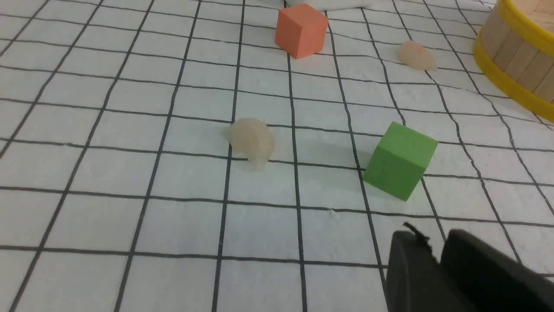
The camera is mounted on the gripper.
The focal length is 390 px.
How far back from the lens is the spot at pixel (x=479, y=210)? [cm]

About 27.5 cm.

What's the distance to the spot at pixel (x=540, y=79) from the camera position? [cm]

Depth: 35.9 cm.

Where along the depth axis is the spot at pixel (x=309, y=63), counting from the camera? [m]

The camera is 0.373 m from the spot at pixel (x=309, y=63).

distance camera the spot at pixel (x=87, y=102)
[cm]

Roughly 29.0 cm.

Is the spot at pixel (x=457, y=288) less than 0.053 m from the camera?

nope

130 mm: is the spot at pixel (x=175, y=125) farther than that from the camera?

yep

